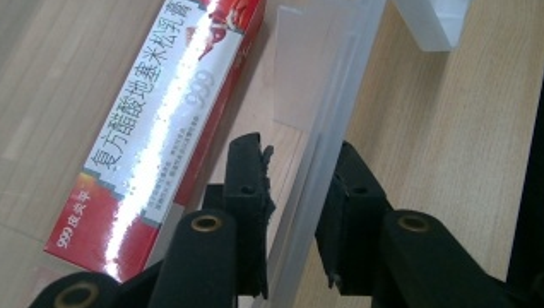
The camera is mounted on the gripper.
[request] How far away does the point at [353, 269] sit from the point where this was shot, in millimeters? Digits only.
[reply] 82
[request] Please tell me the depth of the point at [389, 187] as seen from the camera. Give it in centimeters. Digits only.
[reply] 17.4
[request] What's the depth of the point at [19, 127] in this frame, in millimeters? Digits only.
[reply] 172
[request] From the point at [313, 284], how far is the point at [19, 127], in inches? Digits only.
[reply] 6.2
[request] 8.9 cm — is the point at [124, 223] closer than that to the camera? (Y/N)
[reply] N
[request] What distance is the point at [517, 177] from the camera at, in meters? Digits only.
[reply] 0.178
